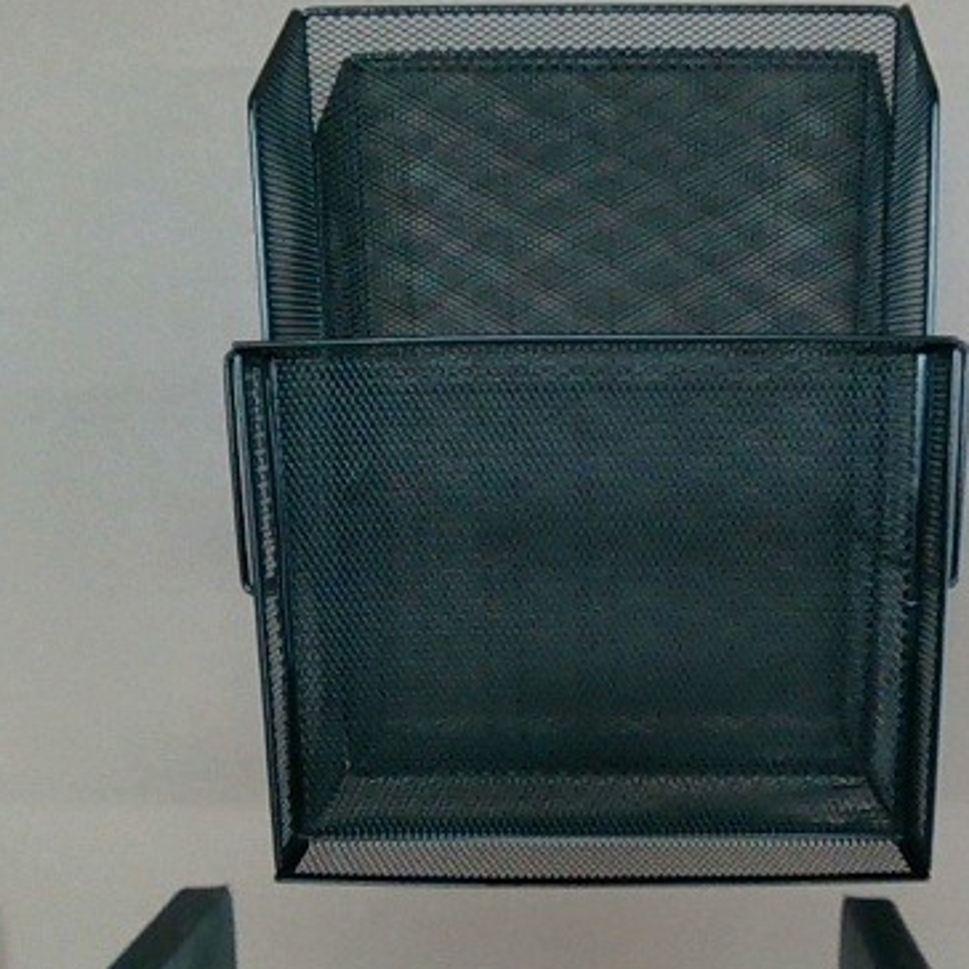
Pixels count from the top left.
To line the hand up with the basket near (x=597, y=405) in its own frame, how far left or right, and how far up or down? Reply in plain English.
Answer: In the gripper's own frame, pointing the fingers straight at the basket near (x=597, y=405) calls for a shift of 0.6 cm right and 8.6 cm up.
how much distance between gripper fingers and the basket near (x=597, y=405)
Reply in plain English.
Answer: From the end effector fingertips to the basket near (x=597, y=405) it is 36.1 cm.
